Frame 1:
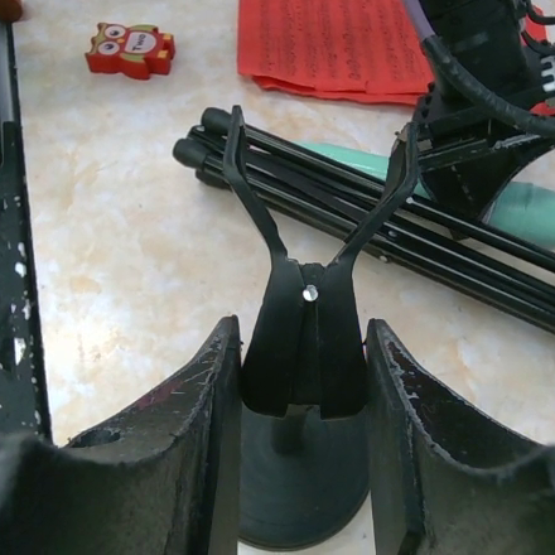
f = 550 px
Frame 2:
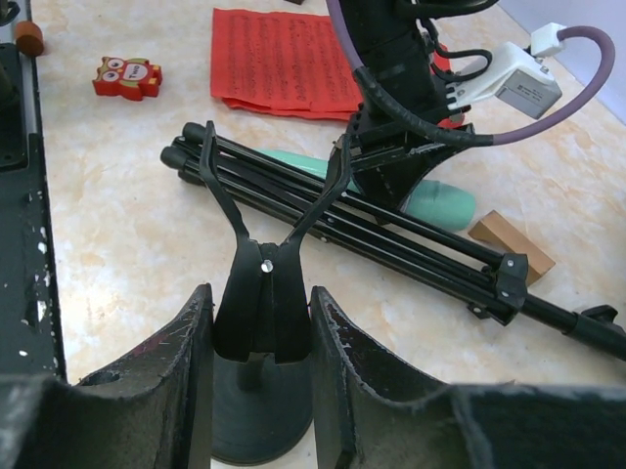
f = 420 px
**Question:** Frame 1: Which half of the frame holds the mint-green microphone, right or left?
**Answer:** Right.

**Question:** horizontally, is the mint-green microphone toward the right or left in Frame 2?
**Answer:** Right.

